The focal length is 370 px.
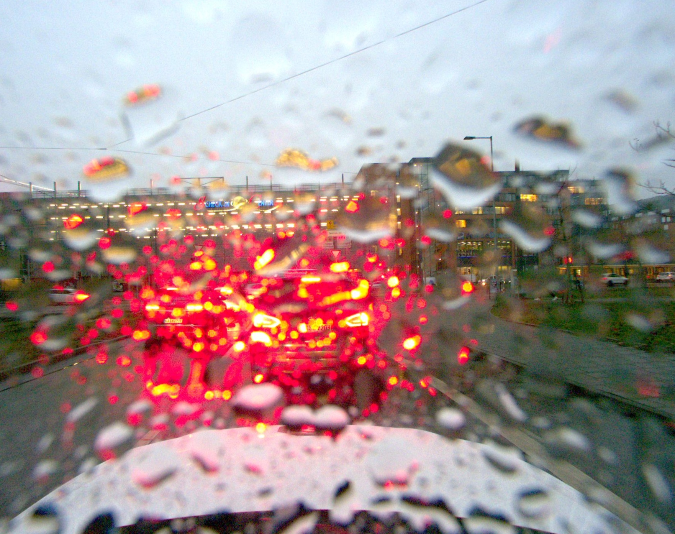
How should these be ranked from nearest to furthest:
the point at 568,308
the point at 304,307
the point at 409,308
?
the point at 304,307 < the point at 568,308 < the point at 409,308

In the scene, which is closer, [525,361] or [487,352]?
[525,361]

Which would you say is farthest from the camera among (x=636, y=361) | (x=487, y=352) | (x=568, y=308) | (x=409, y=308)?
(x=409, y=308)

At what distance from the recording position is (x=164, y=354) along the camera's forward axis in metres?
9.64

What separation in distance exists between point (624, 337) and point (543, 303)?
409 inches

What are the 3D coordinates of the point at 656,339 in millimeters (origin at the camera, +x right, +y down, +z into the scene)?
(6277, 1447, 7994)

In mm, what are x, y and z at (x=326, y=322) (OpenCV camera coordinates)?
(-176, 774, 5214)

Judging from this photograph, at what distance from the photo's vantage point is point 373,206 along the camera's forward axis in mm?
27765

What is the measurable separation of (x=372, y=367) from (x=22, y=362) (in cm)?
665

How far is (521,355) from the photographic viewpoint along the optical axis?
291 inches

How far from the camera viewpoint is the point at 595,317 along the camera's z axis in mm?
12577

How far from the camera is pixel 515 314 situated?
13964 mm

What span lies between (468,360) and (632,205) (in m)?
6.31

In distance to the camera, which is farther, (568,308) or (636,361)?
(568,308)

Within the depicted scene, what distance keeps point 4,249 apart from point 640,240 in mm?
57046

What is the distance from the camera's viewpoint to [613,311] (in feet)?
47.5

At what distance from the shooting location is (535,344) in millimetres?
8397

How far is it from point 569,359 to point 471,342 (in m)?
2.32

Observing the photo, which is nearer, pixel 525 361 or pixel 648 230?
pixel 525 361

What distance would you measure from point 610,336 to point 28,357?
12344mm

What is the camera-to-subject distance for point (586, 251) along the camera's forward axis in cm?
3661

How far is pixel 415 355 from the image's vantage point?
8152 mm

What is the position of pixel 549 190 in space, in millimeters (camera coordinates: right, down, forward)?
(8850, -3141, 16847)
